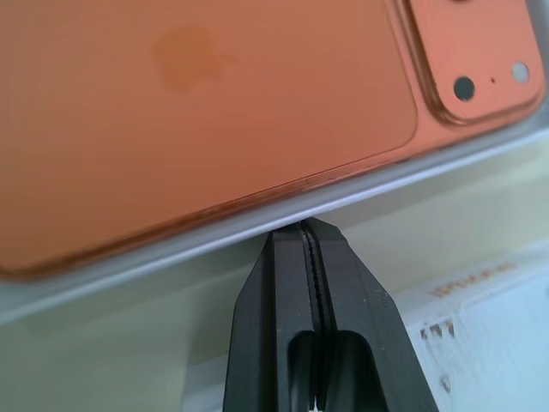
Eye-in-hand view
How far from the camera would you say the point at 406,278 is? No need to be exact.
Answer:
10 cm.
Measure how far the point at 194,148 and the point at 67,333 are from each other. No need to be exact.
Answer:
6 cm.
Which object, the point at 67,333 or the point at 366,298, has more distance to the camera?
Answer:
The point at 67,333.
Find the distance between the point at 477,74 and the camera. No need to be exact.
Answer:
8 cm.
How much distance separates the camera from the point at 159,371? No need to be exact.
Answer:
10 cm.
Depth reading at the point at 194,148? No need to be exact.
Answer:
8 cm.
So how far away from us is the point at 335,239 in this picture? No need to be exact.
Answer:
8 cm.
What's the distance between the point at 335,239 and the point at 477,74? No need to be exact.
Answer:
6 cm.
